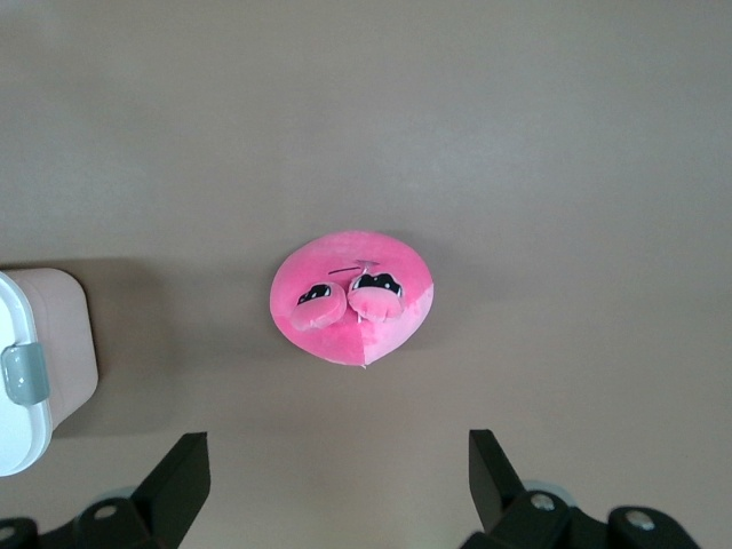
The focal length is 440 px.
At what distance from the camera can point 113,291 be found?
0.600 meters

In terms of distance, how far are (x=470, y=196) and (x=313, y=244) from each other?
211mm

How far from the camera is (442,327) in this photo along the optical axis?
0.599 meters

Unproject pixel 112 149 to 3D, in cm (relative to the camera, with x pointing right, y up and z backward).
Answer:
(-33.3, 16.5, -57.0)

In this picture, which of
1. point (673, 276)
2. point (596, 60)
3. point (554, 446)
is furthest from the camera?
point (554, 446)

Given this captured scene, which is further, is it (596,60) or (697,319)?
(697,319)

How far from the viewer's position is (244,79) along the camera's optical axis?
1.817ft

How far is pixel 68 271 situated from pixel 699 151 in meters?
0.841

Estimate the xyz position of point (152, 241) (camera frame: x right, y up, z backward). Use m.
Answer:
(-0.289, 0.046, -0.588)

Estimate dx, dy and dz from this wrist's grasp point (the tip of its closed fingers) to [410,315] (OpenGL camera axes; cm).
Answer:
(5.5, 1.8, -31.0)

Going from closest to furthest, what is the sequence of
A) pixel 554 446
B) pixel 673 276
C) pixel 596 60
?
pixel 596 60 → pixel 673 276 → pixel 554 446

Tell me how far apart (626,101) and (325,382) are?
0.533 m

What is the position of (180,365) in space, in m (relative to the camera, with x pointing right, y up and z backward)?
(-0.263, -0.124, -0.615)

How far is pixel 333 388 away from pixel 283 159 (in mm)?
316

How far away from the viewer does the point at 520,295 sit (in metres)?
0.590

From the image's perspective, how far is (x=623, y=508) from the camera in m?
0.103

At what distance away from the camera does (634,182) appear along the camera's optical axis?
56.2cm

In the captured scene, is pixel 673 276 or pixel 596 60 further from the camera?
pixel 673 276

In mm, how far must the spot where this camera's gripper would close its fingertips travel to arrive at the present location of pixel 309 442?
505

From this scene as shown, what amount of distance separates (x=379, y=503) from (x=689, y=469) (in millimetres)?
445

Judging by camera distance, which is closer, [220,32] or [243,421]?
[220,32]

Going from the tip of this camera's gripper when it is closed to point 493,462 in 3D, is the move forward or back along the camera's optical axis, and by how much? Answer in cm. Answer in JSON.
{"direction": "back", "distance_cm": 4.0}

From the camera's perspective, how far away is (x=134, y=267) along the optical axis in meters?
0.594

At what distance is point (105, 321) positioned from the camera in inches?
23.90

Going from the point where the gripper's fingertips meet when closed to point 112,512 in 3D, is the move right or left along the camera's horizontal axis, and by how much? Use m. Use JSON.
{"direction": "left", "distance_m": 0.049}

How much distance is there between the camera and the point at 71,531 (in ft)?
0.333

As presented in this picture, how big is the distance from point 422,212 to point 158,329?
0.394 m
